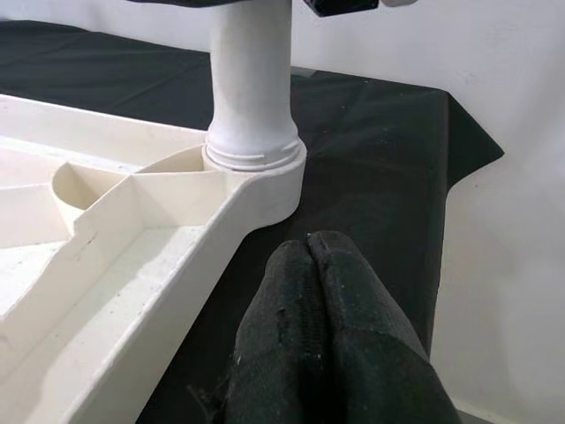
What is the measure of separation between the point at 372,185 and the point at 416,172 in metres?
0.047

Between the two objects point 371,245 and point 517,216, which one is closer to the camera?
point 371,245

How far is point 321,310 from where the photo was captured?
67 millimetres

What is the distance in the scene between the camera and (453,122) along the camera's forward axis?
423 millimetres

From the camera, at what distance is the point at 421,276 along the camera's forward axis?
0.220 metres

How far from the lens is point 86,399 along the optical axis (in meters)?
0.108

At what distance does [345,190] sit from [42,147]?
0.791ft

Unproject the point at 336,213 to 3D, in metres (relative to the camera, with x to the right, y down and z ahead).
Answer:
(0.038, 0.002, 0.265)

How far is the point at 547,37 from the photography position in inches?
14.90

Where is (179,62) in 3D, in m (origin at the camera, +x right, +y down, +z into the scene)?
(-0.153, -0.215, 0.519)

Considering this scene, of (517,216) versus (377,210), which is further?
(517,216)

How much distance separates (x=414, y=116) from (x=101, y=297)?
0.350 m

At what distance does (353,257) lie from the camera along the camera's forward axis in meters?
0.077

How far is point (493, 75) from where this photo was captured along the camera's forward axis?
0.417 metres

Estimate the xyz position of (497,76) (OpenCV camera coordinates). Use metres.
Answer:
(0.247, -0.156, 0.415)

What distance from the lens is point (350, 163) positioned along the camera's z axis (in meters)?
0.318

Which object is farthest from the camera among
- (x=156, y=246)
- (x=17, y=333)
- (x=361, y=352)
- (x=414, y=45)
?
(x=414, y=45)

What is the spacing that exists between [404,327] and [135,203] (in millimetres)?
197

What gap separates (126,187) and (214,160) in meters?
0.056

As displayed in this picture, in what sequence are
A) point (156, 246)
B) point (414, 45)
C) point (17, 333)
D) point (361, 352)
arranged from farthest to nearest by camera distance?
point (414, 45)
point (156, 246)
point (17, 333)
point (361, 352)

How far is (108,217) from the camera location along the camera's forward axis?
208 millimetres

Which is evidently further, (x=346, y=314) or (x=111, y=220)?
(x=111, y=220)

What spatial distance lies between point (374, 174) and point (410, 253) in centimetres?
9.3
